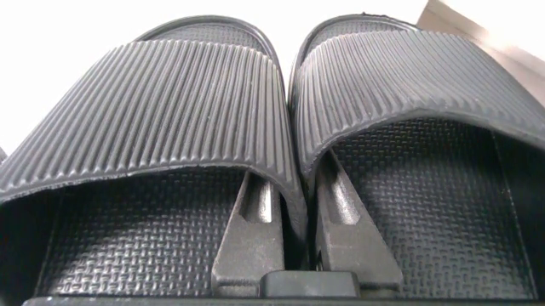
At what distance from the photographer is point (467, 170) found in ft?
0.393

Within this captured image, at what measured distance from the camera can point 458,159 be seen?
0.122m

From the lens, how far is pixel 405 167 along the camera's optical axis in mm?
119

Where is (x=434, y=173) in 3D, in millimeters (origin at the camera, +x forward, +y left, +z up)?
(120, -71, -9)

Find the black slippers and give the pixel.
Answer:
(204, 93)

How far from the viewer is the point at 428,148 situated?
12.5 centimetres

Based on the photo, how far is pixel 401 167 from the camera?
0.117 meters

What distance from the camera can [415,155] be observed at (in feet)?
0.403

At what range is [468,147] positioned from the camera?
0.408ft

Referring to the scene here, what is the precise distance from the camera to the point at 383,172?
0.369ft
